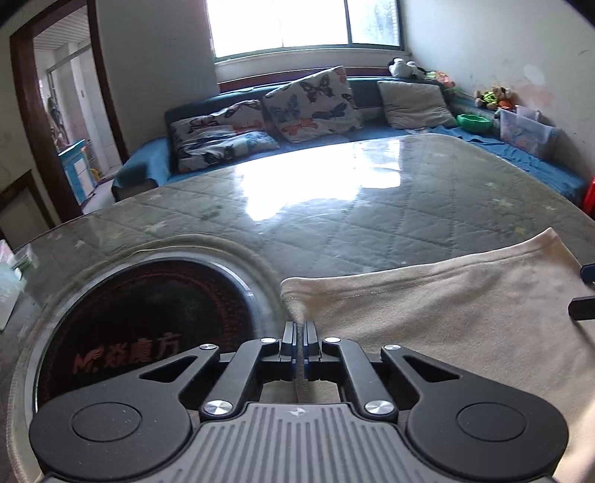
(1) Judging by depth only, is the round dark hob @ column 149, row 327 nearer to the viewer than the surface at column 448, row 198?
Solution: Yes.
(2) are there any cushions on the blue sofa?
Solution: yes, there are
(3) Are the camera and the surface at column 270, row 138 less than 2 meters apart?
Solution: Yes.
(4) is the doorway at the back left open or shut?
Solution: the doorway is open, and you can see into the next room.
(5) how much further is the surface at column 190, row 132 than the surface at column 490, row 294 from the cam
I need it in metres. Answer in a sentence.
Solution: My estimate is 1.31 meters.
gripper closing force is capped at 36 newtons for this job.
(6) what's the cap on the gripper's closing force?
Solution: it's capped at 36 newtons.
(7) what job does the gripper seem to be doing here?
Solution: it seems to be handling a beige cloth on the table, maybe to fold or straighten it.
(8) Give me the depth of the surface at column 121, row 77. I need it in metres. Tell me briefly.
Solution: Estimated at 1.27 meters.
